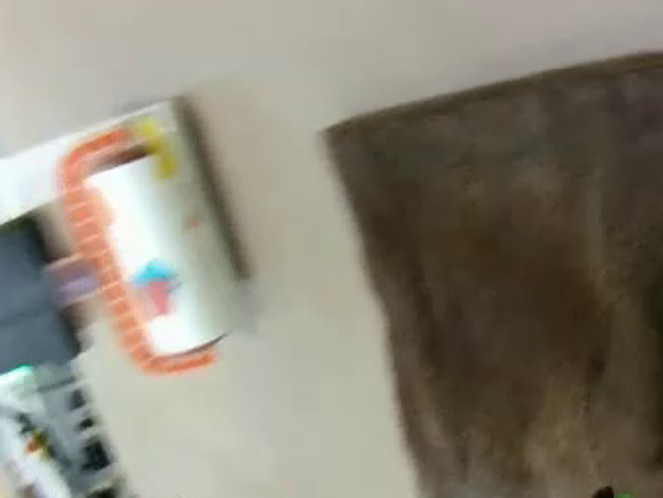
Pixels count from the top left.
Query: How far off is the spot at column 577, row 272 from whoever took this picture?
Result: 20.3 cm
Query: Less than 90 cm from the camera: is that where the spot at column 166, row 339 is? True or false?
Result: true
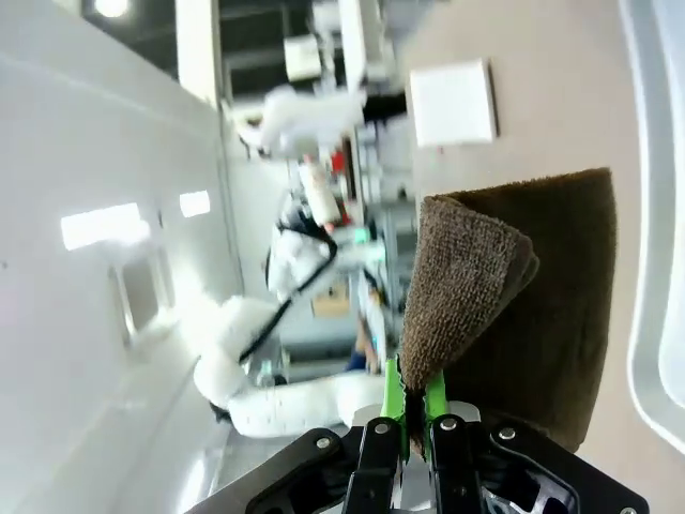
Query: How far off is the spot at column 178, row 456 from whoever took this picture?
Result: 296.4 cm
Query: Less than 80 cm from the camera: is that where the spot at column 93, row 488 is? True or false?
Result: false
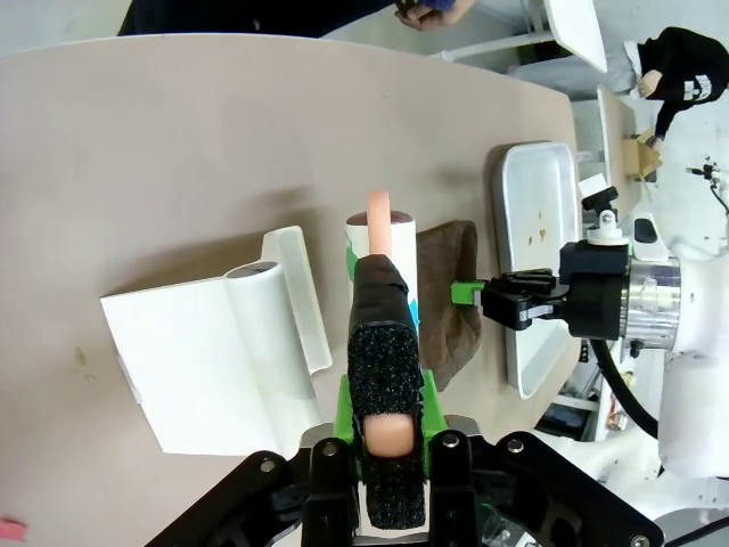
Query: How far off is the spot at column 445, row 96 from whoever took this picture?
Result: 40.1 cm
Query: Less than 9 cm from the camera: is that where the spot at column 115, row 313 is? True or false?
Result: false
